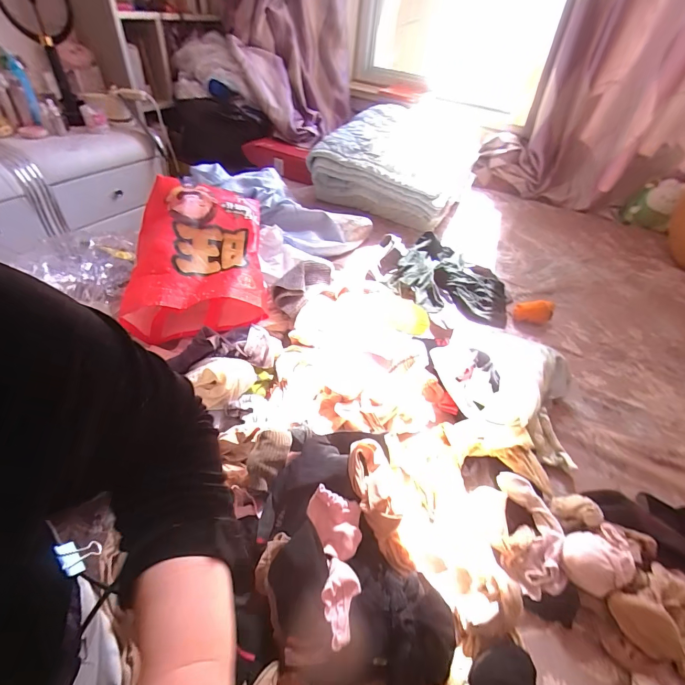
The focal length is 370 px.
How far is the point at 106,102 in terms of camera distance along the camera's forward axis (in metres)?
1.336

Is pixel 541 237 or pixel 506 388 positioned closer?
pixel 506 388

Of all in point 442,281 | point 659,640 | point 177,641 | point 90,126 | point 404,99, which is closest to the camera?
point 177,641

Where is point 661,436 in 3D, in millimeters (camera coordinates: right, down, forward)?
(603, 177, 695)

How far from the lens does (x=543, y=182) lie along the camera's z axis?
142.4cm

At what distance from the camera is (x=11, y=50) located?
47.72 inches

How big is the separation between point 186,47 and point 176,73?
0.107 m

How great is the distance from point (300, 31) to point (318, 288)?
139.6cm

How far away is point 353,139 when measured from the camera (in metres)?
1.152

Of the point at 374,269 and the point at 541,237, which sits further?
the point at 541,237

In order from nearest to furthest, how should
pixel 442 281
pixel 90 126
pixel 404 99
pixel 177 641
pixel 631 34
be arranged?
pixel 177 641 < pixel 442 281 < pixel 631 34 < pixel 90 126 < pixel 404 99

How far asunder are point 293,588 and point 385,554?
0.114 meters

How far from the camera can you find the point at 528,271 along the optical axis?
107.4cm

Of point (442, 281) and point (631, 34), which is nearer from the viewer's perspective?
point (442, 281)

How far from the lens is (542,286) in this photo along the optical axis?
1029mm

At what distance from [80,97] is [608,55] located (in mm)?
1792

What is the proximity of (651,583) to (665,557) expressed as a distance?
79 millimetres

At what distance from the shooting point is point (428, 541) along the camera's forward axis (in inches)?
18.97

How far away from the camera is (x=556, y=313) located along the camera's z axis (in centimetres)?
93.3

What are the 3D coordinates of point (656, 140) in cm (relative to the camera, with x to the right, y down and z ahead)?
(105.7, -67.9, 123.6)

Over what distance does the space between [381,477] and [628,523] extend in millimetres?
353

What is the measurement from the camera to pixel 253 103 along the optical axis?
1.389 metres

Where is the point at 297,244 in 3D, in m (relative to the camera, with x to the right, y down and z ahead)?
(-0.117, -0.255, 0.956)
